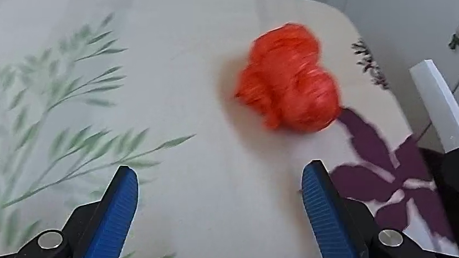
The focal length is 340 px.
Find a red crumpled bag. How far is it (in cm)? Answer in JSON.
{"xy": [286, 84], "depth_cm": 19.6}
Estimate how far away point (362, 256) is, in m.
0.068
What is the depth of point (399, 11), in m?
0.581
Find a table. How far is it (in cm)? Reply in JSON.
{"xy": [36, 26], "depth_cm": 26.0}
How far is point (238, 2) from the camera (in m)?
0.329
